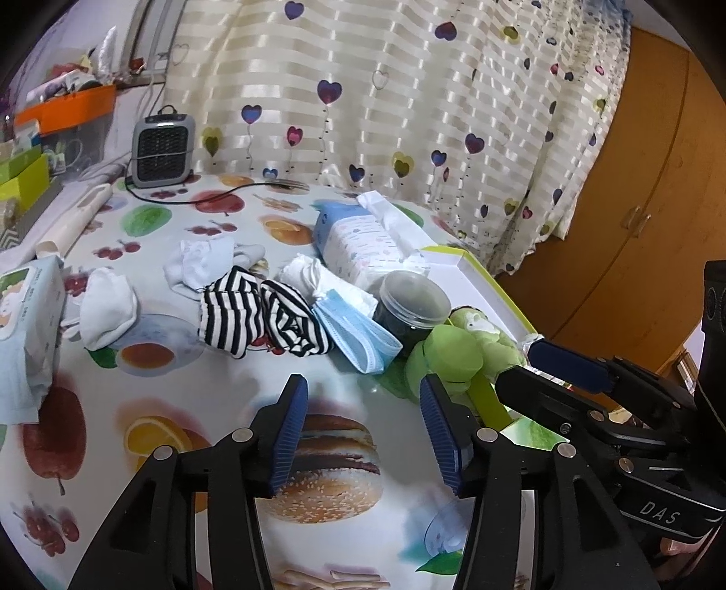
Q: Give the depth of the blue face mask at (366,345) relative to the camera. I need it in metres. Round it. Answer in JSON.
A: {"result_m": 0.21}
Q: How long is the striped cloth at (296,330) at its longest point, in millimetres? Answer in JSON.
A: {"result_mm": 76}
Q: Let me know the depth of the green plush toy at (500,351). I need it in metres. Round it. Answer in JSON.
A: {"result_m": 0.23}
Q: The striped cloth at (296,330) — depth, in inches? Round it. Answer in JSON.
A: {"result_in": 9}
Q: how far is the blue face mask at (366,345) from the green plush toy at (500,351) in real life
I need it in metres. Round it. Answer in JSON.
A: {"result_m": 0.12}
